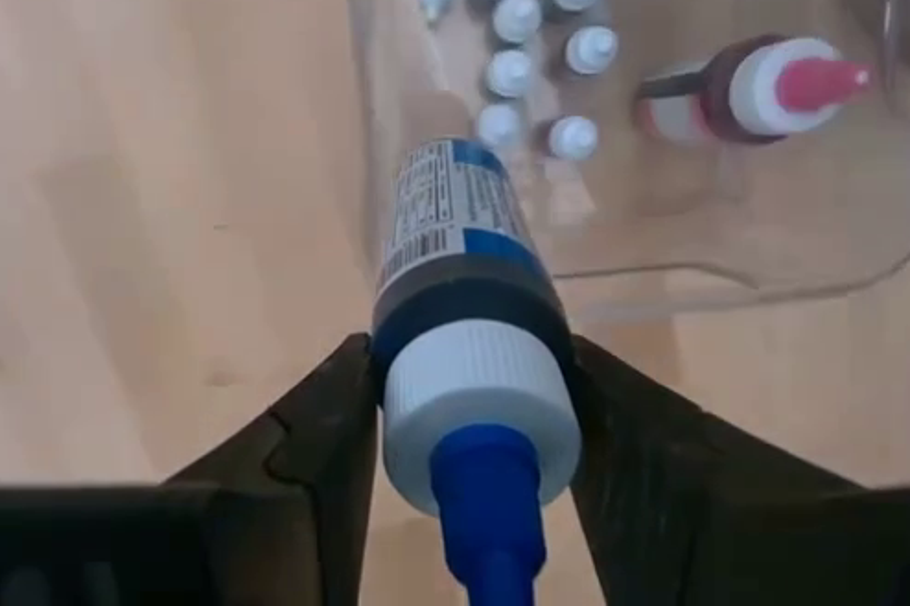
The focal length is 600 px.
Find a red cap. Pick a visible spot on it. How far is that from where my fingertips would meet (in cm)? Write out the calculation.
Where the fingertips would meet: pixel (463, 378), depth: about 10.9 cm
Red cap: pixel (820, 81), depth: about 18.3 cm
Ahead = object depth - fingertip depth = 18.3 - 10.9 = 7.4 cm
Right of the fingertips: about 11.8 cm
Down from the fingertips: about -7.9 cm
Straight-line distance = sqrt(ahead^2 + right^2 + down^2) = sqrt(7.4^2 + 11.8^2 + (-7.9)^2) = 16.0 cm
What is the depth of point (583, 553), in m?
0.349
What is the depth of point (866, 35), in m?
0.275
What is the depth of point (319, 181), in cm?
29.5
